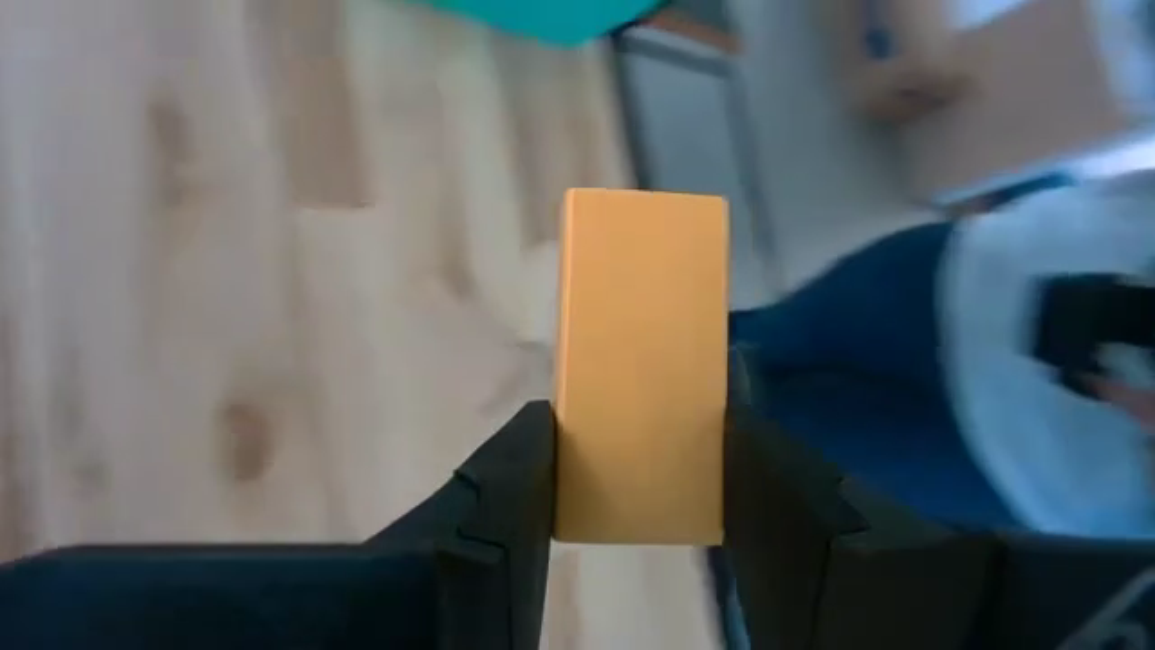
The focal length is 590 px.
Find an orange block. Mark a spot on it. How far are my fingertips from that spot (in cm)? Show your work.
Where the fingertips would meet: pixel (635, 432), depth ~ 11.0 cm
Orange block: pixel (639, 381), depth ~ 10.4 cm
Forward = object depth - fingertip depth = 10.4 - 11.0 = -0.6 cm
Right of the fingertips ~ 0.0 cm
Down from the fingertips ~ -1.0 cm
Distance = sqrt(forward**2 + right**2 + down**2) = sqrt((-0.6)**2 + 0.0**2 + (-1.0)**2) = 1.2 cm
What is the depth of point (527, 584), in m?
0.078
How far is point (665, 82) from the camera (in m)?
1.789
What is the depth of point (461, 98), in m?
0.330
